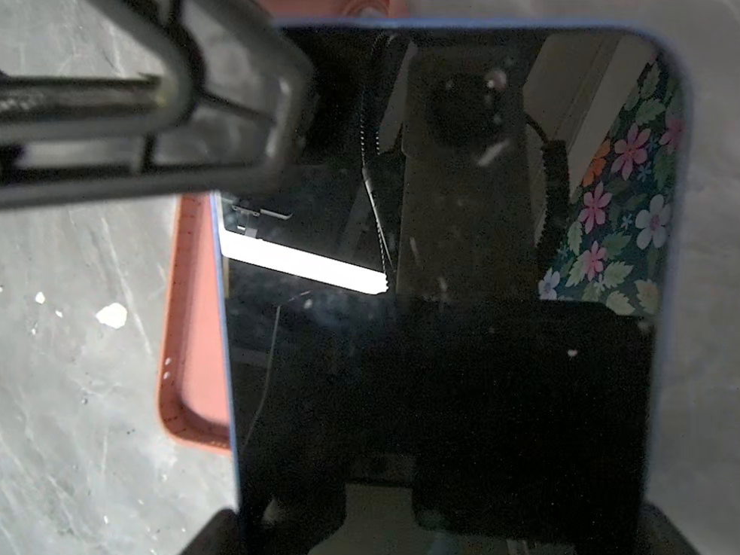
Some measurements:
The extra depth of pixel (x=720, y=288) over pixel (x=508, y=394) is 44 mm.
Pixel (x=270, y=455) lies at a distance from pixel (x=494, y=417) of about 39 mm.
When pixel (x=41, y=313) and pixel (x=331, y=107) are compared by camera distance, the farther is pixel (x=41, y=313).
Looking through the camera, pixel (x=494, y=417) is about 84 mm away.
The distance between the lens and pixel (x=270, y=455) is 93 mm.
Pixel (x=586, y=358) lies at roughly 79 mm from the camera.
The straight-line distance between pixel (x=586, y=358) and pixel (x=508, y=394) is 14 mm.
